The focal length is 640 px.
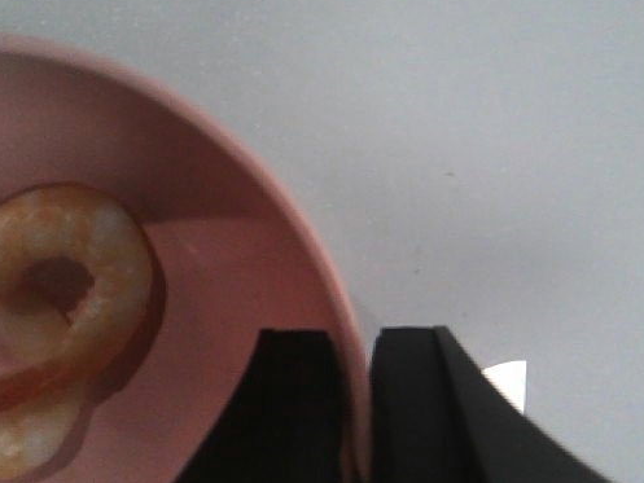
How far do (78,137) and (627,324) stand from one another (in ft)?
0.464

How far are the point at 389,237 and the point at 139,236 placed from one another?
0.062 meters

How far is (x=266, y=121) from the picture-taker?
163 mm

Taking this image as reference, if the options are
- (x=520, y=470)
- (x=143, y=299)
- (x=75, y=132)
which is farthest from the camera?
(x=143, y=299)

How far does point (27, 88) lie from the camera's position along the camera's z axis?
4.89 inches

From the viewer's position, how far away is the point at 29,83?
12.3cm

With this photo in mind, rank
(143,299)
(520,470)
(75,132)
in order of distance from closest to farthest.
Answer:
(520,470) → (75,132) → (143,299)

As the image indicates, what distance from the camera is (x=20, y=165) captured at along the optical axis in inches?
5.58

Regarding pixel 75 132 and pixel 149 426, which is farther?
pixel 149 426

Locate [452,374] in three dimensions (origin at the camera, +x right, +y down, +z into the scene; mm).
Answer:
(18, 19, 91)

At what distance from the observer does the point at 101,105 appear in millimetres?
129

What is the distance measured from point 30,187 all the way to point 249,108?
0.054 m

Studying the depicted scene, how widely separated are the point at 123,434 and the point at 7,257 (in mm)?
51

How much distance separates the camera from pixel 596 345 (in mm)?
167

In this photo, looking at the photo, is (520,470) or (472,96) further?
(472,96)

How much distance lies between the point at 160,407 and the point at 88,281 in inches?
1.40

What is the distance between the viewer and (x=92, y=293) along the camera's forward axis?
0.154m

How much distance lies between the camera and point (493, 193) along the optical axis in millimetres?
165

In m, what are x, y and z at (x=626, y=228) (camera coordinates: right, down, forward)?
(0.079, -0.003, 0.165)

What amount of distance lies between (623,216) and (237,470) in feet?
0.427

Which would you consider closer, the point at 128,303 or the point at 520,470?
the point at 520,470

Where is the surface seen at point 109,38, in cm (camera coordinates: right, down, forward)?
(-5.4, -5.2, 16.3)

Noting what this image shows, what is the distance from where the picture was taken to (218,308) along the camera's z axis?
6.18 inches
